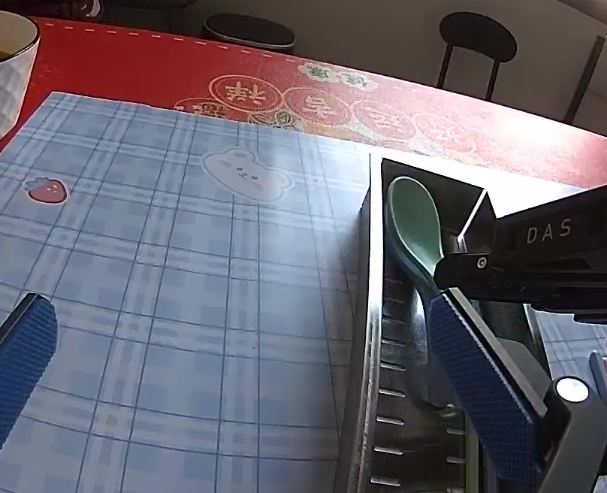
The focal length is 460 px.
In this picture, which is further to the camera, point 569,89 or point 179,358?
point 569,89

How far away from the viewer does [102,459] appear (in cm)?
15.4

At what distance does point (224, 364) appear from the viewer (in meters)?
0.20

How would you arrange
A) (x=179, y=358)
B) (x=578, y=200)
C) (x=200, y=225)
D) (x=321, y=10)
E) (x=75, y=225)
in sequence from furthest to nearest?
1. (x=321, y=10)
2. (x=200, y=225)
3. (x=75, y=225)
4. (x=179, y=358)
5. (x=578, y=200)

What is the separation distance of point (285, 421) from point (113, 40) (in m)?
0.46

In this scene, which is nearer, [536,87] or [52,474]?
[52,474]

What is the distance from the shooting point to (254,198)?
30.4 centimetres

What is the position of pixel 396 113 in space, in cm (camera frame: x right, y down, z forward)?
(10.4, -14.1, 48.3)

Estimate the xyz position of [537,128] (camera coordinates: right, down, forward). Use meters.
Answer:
(0.336, -0.149, 0.582)

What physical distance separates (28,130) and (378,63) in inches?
45.39

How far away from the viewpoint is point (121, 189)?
275 millimetres

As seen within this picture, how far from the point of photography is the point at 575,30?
49.15 inches

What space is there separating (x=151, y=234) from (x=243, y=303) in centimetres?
6.8

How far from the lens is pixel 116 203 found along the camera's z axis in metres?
0.26

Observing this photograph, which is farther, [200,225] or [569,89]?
[569,89]

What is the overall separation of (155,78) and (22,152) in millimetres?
176

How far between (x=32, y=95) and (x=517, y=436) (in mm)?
402

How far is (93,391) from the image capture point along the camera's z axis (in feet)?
0.57

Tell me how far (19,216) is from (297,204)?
17.8cm

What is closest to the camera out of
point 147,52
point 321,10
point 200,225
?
point 200,225

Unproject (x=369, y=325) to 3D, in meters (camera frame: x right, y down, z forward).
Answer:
(0.028, 0.033, 0.193)

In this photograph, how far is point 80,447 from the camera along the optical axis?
6.09 inches

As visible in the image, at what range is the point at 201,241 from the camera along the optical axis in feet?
0.86
